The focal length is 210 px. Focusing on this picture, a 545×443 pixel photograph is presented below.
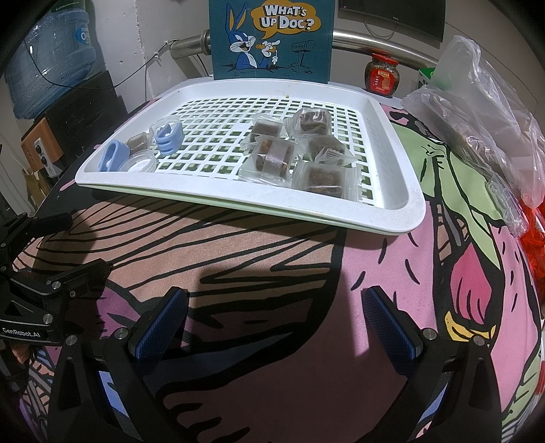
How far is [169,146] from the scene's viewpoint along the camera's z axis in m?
0.17

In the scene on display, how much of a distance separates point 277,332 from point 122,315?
100 mm

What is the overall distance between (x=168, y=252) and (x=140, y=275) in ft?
0.09

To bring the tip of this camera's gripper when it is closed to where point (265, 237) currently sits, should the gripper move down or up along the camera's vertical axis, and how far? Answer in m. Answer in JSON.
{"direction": "up", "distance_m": 0.031}

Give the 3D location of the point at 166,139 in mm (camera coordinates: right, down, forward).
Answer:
(-102, -84, 168)

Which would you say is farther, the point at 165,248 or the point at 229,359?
the point at 165,248

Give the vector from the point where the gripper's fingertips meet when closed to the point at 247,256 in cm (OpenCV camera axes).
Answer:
(-1.8, -1.9, 0.1)

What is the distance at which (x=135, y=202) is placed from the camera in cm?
16.1

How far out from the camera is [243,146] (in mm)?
170

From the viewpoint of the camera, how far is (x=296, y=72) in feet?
1.14

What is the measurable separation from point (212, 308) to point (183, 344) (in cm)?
2.8

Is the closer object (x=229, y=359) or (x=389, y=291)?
(x=229, y=359)

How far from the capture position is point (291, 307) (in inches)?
4.34

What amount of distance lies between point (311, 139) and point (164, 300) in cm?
15.1

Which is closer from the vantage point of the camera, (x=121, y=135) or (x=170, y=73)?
(x=121, y=135)

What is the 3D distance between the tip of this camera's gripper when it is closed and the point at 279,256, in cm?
1.9

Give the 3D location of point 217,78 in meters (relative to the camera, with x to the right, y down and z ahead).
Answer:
(-0.130, -0.344, 0.378)

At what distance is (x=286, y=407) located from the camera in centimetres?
7.6

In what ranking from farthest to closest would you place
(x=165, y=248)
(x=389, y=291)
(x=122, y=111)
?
(x=122, y=111) > (x=165, y=248) > (x=389, y=291)

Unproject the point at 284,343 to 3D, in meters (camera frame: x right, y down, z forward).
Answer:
(0.006, 0.060, 0.098)

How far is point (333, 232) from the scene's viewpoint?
0.14 metres

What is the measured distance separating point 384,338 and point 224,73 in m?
0.52

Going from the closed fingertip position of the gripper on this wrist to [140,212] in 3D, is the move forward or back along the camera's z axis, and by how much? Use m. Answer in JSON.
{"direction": "forward", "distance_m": 0.025}

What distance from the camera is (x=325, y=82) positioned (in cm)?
34.7

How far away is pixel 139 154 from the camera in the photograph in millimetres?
170

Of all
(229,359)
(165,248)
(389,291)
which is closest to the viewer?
(229,359)

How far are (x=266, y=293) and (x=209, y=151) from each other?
0.14m
